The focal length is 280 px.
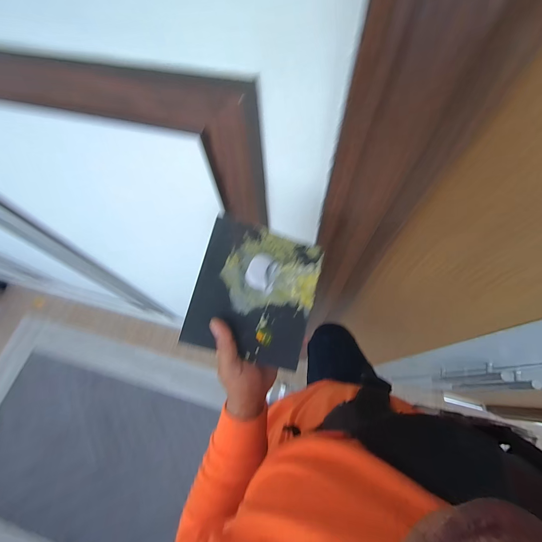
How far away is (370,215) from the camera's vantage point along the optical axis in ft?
1.530

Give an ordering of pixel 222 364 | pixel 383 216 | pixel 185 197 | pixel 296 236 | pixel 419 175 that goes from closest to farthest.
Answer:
pixel 222 364, pixel 419 175, pixel 383 216, pixel 296 236, pixel 185 197

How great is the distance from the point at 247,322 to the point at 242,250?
0.311ft

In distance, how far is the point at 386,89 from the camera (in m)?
0.269

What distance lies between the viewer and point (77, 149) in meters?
1.151

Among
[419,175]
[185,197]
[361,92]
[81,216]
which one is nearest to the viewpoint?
[361,92]

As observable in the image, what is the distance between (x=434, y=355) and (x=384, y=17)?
5.555 feet

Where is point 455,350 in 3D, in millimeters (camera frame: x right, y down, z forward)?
(958, 413, 1442)

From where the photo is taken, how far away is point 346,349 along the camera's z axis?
2.690ft

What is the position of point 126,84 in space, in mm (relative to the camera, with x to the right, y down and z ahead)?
(-196, -253, 375)

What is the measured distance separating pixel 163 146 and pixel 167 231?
1.753 feet

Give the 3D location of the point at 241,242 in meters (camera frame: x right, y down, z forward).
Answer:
(-0.040, -0.038, 0.371)

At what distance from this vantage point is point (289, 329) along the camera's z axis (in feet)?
1.175

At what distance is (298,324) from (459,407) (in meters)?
2.535

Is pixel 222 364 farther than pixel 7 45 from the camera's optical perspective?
No

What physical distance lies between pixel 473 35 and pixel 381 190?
19.4 centimetres

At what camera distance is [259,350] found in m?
0.350

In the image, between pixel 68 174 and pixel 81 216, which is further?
pixel 81 216

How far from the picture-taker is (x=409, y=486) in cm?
23.1

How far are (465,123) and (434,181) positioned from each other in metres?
0.098

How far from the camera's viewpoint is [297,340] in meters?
0.357

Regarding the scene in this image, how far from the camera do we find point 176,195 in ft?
5.455

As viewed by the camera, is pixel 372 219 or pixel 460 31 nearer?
pixel 460 31
